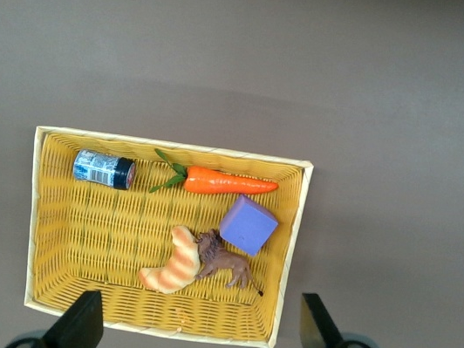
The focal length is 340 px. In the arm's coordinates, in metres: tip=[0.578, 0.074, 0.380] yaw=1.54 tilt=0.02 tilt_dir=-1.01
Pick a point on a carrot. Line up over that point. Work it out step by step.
Carrot: pixel (229, 180)
Going straight down, the gripper lands at: (221, 188)
Error right in the image ≈ 0.013 m
Error up in the image ≈ 0.010 m
Image right, in the arm's axes = (cos(yaw), sin(yaw)) = (cos(1.54), sin(1.54)) = (0.031, 1.000)
Image up, in the arm's axes = (-sin(yaw), cos(yaw)) = (-1.000, 0.031)
Move = error right × image right + error up × image up = 0.013 × (0.031, 1.000) + 0.010 × (-1.000, 0.031) = (-0.010, 0.013) m
Goal = tip + move = (0.578, 0.074) + (-0.010, 0.013) = (0.568, 0.087) m
Distance to move = √((-0.010)² + 0.013²) = 0.016 m
Already lined up (within 0.02 m)? 0.016 < 0.02, so yes
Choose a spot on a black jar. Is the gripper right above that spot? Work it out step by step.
Black jar: pixel (104, 167)
Going straight down, the gripper lands at: (221, 188)
Error right in the image ≈ -0.167 m
Error up in the image ≈ 0.035 m
Image right, in the arm's axes = (cos(yaw), sin(yaw)) = (cos(1.54), sin(1.54)) = (0.031, 1.000)
Image up, in the arm's axes = (-sin(yaw), cos(yaw)) = (-1.000, 0.031)
Move = error right × image right + error up × image up = -0.167 × (0.031, 1.000) + 0.035 × (-1.000, 0.031) = (-0.040, -0.166) m
Goal = tip + move = (0.578, 0.074) + (-0.040, -0.166) = (0.538, -0.092) m
Distance to move = √((-0.040)² + (-0.166)²) = 0.171 m
Lined up (within 0.02 m)? 0.171 ≥ 0.02, so no
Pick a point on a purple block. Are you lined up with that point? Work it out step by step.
Purple block: pixel (249, 225)
Going straight down, the gripper lands at: (221, 188)
Error right in the image ≈ 0.040 m
Error up in the image ≈ -0.049 m
Image right, in the arm's axes = (cos(yaw), sin(yaw)) = (cos(1.54), sin(1.54)) = (0.031, 1.000)
Image up, in the arm's axes = (-sin(yaw), cos(yaw)) = (-1.000, 0.031)
Move = error right × image right + error up × image up = 0.040 × (0.031, 1.000) + (-0.049) × (-1.000, 0.031) = (0.050, 0.038) m
Goal = tip + move = (0.578, 0.074) + (0.050, 0.038) = (0.628, 0.112) m
Distance to move = √(0.050² + 0.038²) = 0.063 m
Lined up (within 0.02 m)? 0.063 ≥ 0.02, so no
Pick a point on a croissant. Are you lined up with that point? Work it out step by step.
Croissant: pixel (172, 262)
Going straight down, the gripper lands at: (221, 188)
Error right in the image ≈ -0.078 m
Error up in the image ≈ -0.116 m
Image right, in the arm's axes = (cos(yaw), sin(yaw)) = (cos(1.54), sin(1.54)) = (0.031, 1.000)
Image up, in the arm's axes = (-sin(yaw), cos(yaw)) = (-1.000, 0.031)
Move = error right × image right + error up × image up = -0.078 × (0.031, 1.000) + (-0.116) × (-1.000, 0.031) = (0.114, -0.082) m
Goal = tip + move = (0.578, 0.074) + (0.114, -0.082) = (0.692, -0.008) m
Distance to move = √(0.114² + (-0.082)²) = 0.140 m
Lined up (within 0.02 m)? 0.140 ≥ 0.02, so no
